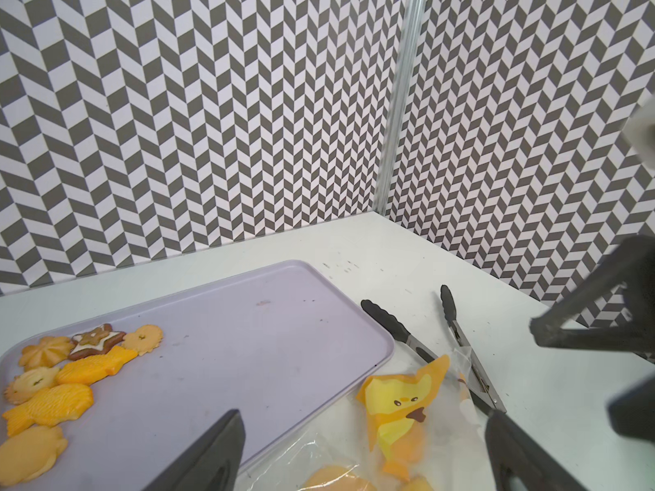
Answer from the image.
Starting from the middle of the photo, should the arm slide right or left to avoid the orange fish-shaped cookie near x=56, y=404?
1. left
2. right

2

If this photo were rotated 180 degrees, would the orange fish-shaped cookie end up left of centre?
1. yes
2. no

2

